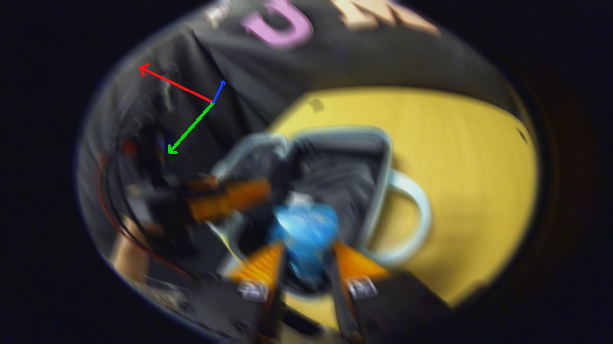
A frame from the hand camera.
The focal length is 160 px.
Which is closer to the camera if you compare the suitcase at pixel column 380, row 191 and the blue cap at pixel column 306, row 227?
the blue cap

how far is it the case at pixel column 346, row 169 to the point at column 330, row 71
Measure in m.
0.497 meters

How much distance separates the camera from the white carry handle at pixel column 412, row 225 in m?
0.187 meters

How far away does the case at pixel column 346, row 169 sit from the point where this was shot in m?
0.318 meters

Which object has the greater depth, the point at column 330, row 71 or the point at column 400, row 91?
the point at column 330, row 71

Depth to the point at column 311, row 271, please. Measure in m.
0.114 meters

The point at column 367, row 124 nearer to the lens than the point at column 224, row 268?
yes

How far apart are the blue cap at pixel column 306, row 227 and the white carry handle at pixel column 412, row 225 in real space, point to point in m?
0.198 meters

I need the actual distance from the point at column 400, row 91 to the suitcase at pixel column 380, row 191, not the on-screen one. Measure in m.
0.499 meters

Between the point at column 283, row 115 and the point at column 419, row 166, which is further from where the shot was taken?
the point at column 283, row 115

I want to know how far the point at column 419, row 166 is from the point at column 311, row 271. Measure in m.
0.285 meters

